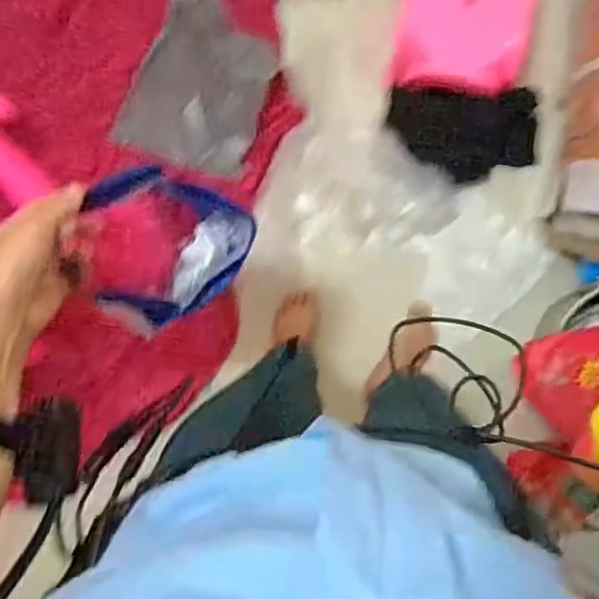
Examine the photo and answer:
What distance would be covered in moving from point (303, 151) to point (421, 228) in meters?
0.278

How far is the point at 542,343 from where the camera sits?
37.58 inches

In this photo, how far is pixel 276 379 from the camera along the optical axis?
755mm

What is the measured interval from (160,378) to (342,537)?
0.458 metres

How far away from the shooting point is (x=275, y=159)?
1.222 meters

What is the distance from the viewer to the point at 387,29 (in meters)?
1.110

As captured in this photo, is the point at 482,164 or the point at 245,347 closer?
the point at 482,164

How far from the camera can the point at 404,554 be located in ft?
0.776

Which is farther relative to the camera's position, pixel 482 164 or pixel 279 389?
pixel 482 164

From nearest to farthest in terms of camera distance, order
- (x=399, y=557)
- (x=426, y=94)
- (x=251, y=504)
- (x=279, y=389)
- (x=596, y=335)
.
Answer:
1. (x=399, y=557)
2. (x=251, y=504)
3. (x=279, y=389)
4. (x=596, y=335)
5. (x=426, y=94)

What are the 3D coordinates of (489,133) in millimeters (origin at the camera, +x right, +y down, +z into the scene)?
(357, -311, 1121)

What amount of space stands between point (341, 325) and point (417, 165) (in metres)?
0.359

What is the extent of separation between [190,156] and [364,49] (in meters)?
0.386

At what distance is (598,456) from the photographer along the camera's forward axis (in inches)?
23.80

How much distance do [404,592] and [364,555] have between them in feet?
0.063

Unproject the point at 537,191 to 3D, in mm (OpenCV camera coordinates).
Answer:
(473, -214, 1184)

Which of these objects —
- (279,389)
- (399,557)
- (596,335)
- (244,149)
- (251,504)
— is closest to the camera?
(399,557)

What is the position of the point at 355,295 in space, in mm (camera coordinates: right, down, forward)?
(120, -10, 1279)

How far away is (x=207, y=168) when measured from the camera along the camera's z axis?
123.0cm

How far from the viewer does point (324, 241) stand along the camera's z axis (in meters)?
1.256

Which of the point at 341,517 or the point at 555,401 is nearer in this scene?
the point at 341,517

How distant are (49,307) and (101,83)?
904 mm

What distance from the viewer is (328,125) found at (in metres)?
1.182
